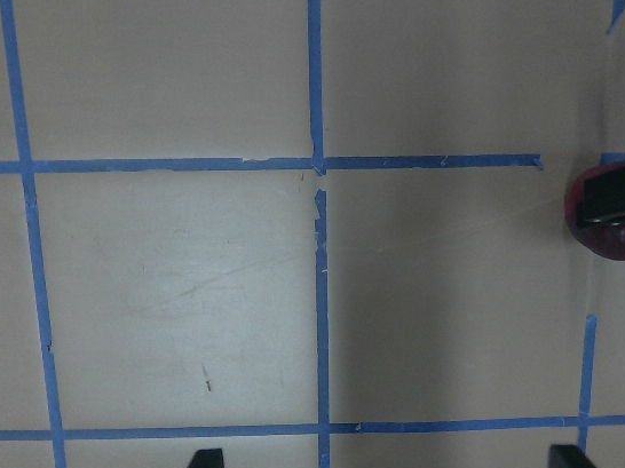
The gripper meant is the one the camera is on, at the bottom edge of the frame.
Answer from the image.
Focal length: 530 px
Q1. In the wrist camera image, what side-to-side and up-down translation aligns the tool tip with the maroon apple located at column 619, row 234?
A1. 19.2 centimeters to the right, 5.8 centimeters up

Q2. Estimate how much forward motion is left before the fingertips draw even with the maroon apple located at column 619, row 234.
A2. About 23.5 centimeters

